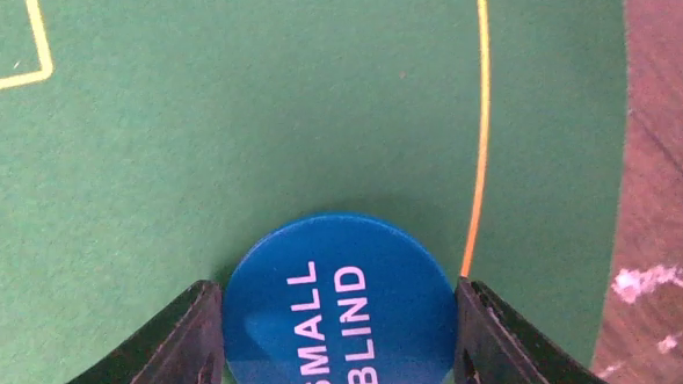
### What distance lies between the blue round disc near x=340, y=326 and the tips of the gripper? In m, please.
0.006

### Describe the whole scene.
A blue round disc with white lettering is held between two dark gripper fingers at the bottom of the view. Beneath it is a green surface marked with yellow-orange lines. A reddish-brown surface with pale patches shows along the right side.

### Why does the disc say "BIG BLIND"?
It doesn't; the disc reads "SMALL BLIND".

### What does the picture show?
A gripper holds a blue "SMALL BLIND" disc over a green mat with yellow-orange lines.

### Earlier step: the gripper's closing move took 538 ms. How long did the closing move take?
The closing move took 538 ms.

